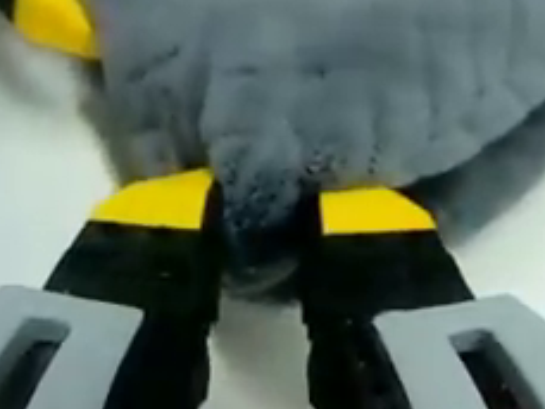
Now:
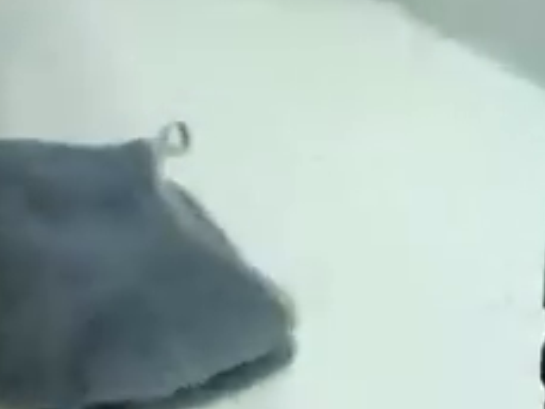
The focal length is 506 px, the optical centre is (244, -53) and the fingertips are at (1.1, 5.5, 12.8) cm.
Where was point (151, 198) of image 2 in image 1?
out of view
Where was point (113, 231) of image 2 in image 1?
out of view
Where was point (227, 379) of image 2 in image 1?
[544, 133]
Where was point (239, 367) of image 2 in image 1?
out of view
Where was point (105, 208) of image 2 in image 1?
out of view
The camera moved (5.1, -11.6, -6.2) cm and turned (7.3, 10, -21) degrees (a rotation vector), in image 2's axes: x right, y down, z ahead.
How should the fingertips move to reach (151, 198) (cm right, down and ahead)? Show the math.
Match in image 1: out of view, so can't triangulate
Depth ≈ 28.6 cm
Right of the camera ≈ -5.9 cm
Down from the camera ≈ 15.8 cm
From the fingertips = (right, down, depth) - fingertips = (-5.9, 15.8, 28.6) - (1.1, 5.5, 12.8) = (-7.0, 10.3, 15.8) cm
If I closed now, would that point be between the fingertips? no
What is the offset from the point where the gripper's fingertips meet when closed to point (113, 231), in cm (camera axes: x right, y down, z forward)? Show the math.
Match in image 1: out of view, so can't triangulate
Depth ≈ 25.0 cm
Right of the camera ≈ -7.6 cm
Down from the camera ≈ 16.3 cm
From the fingertips = (right, down, depth) - fingertips = (-7.6, 16.3, 25.0) - (1.1, 5.5, 12.8) = (-8.7, 10.8, 12.2) cm
If I closed now, would that point be between the fingertips? no
